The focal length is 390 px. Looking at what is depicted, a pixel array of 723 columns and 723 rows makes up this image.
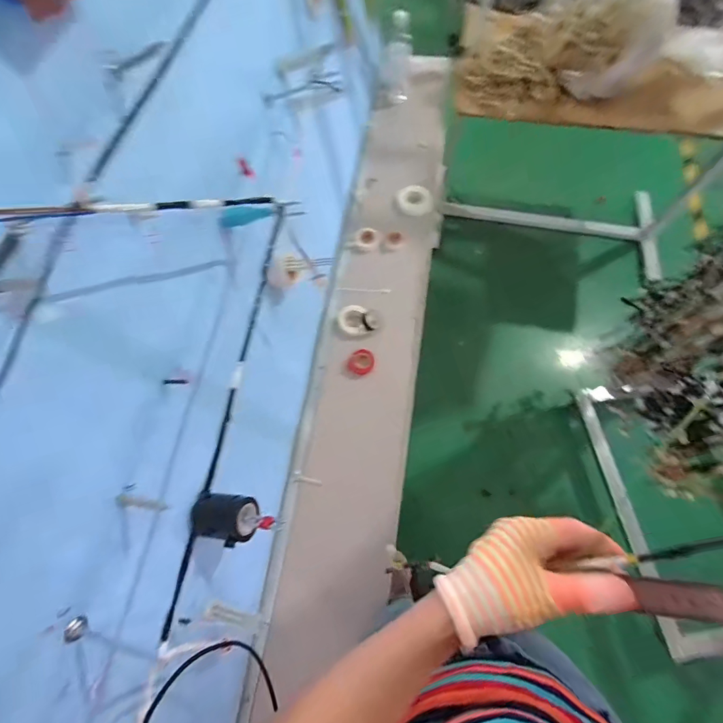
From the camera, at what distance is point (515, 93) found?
1041 mm

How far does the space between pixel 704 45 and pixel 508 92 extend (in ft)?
1.588

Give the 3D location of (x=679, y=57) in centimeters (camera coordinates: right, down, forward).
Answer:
(84.1, -80.5, 103.0)

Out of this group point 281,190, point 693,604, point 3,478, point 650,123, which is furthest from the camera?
point 650,123

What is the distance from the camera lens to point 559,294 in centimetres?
158.0

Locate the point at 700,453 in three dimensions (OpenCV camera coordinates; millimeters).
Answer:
(792, 214, 908)

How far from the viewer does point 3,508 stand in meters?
0.370

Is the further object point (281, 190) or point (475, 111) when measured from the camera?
point (475, 111)

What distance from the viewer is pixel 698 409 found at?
0.859 meters

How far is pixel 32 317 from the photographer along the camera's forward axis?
0.384 metres

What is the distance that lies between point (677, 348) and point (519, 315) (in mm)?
782

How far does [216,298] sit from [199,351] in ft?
0.294

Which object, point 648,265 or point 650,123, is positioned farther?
point 648,265

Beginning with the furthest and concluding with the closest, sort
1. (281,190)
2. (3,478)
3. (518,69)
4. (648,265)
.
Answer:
(648,265) → (518,69) → (281,190) → (3,478)

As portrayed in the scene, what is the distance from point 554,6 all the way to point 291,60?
2.566 ft

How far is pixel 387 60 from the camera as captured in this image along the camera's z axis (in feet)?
3.520

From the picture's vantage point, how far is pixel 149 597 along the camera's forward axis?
48.5 centimetres

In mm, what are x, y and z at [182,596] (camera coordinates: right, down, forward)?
(-245, 321, 533)

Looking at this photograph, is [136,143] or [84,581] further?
[136,143]

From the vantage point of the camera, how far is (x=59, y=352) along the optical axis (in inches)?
16.13

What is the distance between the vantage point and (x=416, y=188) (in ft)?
3.259

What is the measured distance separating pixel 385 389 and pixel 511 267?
1.148 meters

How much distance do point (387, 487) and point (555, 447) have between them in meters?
0.849
